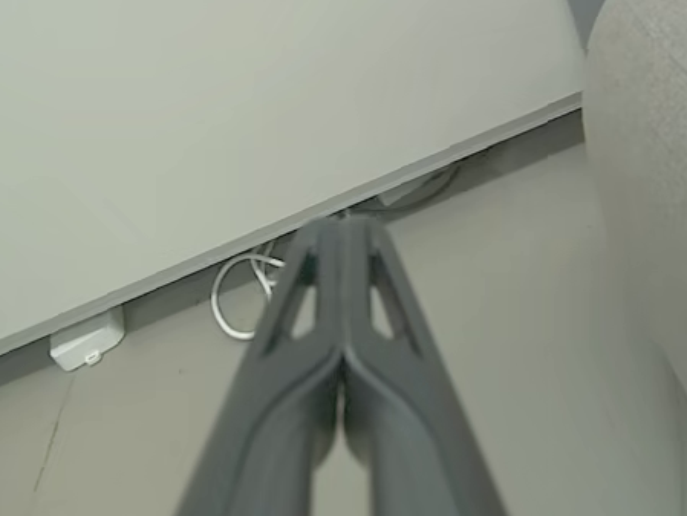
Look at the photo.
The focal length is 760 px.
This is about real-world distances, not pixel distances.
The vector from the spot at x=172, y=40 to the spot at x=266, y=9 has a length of 0.10 m.
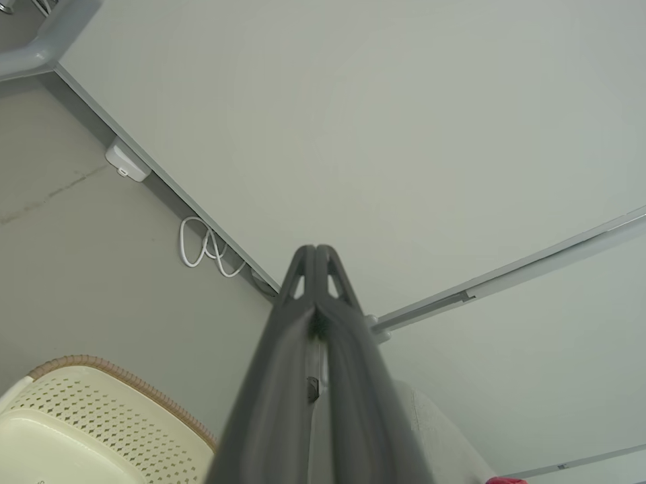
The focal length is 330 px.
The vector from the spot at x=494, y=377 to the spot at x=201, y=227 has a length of 1.03 m.
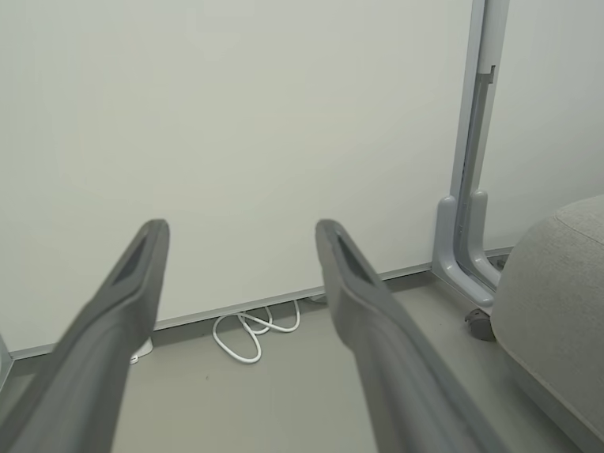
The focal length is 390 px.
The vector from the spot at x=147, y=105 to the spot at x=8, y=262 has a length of 0.38 m.
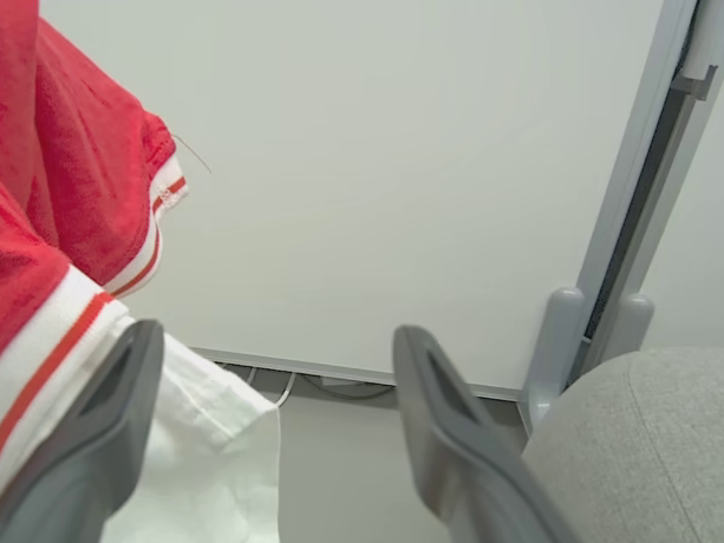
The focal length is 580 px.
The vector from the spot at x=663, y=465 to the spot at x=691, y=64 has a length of 0.45 m.
